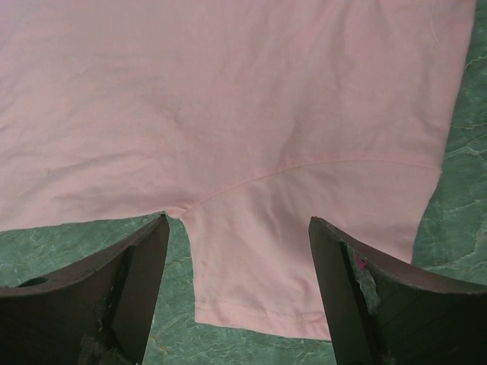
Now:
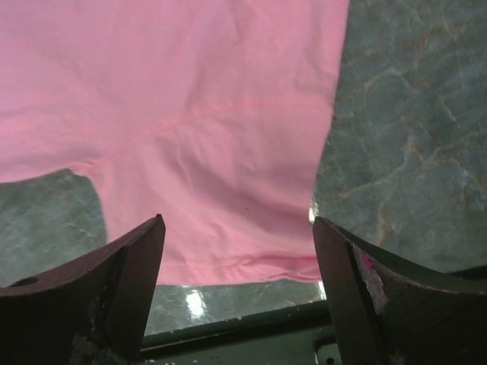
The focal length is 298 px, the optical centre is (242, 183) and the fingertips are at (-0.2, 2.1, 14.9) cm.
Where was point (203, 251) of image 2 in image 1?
[286, 304]
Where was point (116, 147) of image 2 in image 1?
[208, 194]
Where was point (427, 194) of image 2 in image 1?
out of view
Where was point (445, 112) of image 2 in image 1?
out of view
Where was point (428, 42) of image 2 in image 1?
out of view
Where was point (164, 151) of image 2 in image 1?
[255, 201]
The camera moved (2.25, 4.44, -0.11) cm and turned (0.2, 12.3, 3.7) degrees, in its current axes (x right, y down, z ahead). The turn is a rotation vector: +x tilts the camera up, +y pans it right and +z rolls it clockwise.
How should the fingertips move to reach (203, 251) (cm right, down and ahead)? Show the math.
Match in image 1: (286, 304)
Lens distortion: small
With the camera's turn undone = (286, 304) rotated by (-0.2, -12.3, -3.7) degrees = (229, 303)
Disparity in y = 303 - 251 = 52 px
Pixels from centre = 303 - 183 = 120 px
Depth = (focal length * move down - pixels from centre * move ahead) / disparity = (298 * 4.44 - 120 * (-0.11)) / 52 = (1323.12 - (-13.2)) / 52 = 1336.32 / 52 = 25.7 cm
Right of the camera = (x - centre x) * depth / focal length = (203 - 242) * 25.7 / 298 = -3.4 cm
Down from the camera = (y - centre y) * depth / focal length = (251 - 183) * 25.7 / 298 = 5.9 cm
From the fingertips = (right, down, depth) - fingertips = (-3.4, 5.9, 25.7) - (-0.2, 2.1, 14.9) = (-3.2, 3.8, 10.8) cm
Would closing now pinch that exact spot? no
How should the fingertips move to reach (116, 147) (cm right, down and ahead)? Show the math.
Match in image 1: (208, 194)
Lens distortion: small
With the camera's turn undone = (208, 194) rotated by (-0.2, -12.3, -3.7) degrees = (141, 200)
Disparity in y = 200 - 147 = 53 px
Pixels from centre = 200 - 183 = 17 px
Depth = (focal length * move down - pixels from centre * move ahead) / disparity = (298 * 4.44 - 17 * (-0.11)) / 53 = (1323.12 - (-1.87)) / 53 = 1324.99 / 53 = 25.0 cm
Right of the camera = (x - centre x) * depth / focal length = (116 - 242) * 25.0 / 298 = -10.6 cm
Down from the camera = (y - centre y) * depth / focal length = (147 - 183) * 25.0 / 298 = -3.0 cm
From the fingertips = (right, down, depth) - fingertips = (-10.6, -3.0, 25.0) - (-0.2, 2.1, 14.9) = (-10.4, -5.1, 10.1) cm
Would closing now pinch that exact spot? no
